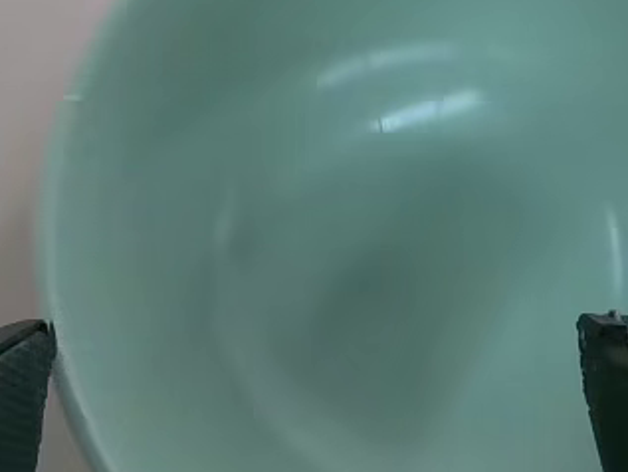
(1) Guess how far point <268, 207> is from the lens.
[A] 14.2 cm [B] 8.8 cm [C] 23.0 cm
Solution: [A]
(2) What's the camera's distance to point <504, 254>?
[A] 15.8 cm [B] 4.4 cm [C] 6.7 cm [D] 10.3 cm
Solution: [A]
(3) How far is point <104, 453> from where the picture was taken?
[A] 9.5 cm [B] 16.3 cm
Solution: [A]
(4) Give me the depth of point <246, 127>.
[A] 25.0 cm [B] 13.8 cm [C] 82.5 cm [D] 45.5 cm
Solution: [B]
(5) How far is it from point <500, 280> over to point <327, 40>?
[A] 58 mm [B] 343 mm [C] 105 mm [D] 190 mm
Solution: [A]
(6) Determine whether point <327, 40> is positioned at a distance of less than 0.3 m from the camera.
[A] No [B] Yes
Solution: [B]
